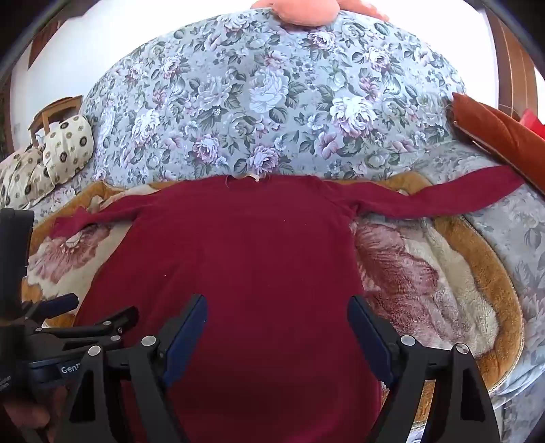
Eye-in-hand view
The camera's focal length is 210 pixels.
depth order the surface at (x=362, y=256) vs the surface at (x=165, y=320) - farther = the surface at (x=362, y=256)
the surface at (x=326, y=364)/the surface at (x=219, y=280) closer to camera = the surface at (x=326, y=364)
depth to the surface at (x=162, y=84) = 441 mm
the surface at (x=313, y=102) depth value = 433 mm
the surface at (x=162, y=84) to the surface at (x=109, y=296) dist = 618 mm
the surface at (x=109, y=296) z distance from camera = 195 mm
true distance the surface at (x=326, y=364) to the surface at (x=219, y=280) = 131 mm
